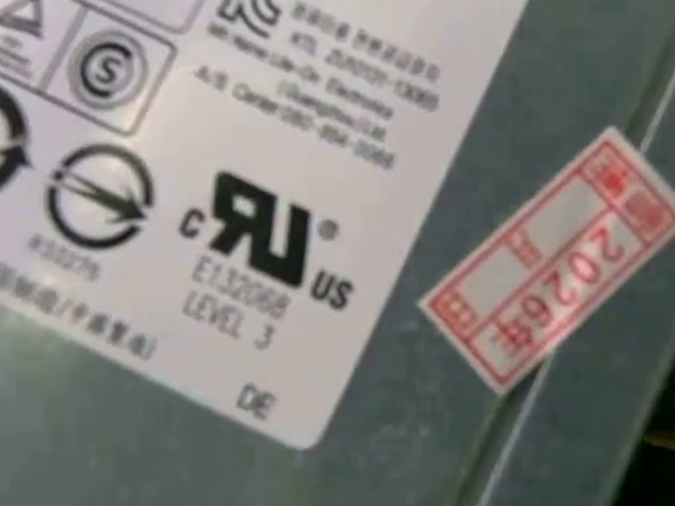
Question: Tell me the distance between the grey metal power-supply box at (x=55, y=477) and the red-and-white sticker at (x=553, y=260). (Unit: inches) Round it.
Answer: As the crow flies, the grey metal power-supply box to the red-and-white sticker is 1in.

